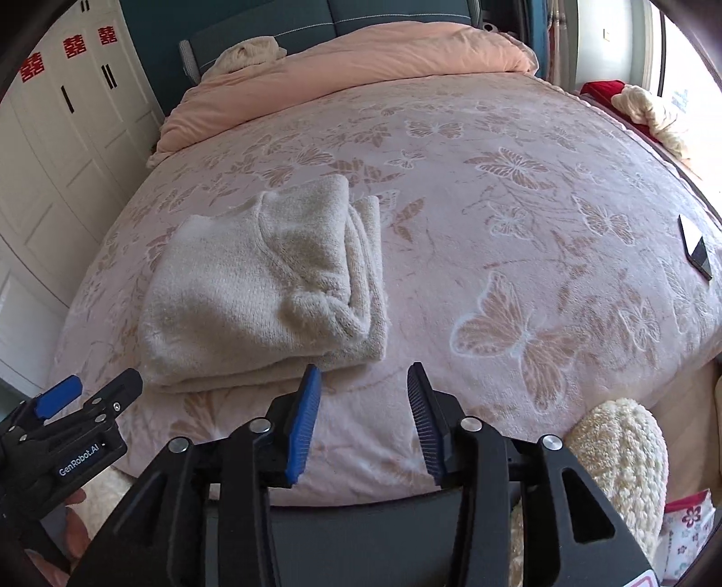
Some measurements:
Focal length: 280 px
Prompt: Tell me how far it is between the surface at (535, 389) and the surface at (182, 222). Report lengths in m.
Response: 0.599

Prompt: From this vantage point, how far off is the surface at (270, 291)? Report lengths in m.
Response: 0.226

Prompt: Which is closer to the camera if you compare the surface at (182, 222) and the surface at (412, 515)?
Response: surface at (412, 515)

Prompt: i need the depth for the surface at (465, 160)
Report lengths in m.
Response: 0.390

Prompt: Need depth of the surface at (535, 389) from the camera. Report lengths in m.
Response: 0.195

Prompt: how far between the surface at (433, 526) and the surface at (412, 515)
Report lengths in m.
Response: 0.021

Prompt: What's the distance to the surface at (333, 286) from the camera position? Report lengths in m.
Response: 0.203

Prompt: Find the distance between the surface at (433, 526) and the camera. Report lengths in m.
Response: 0.169

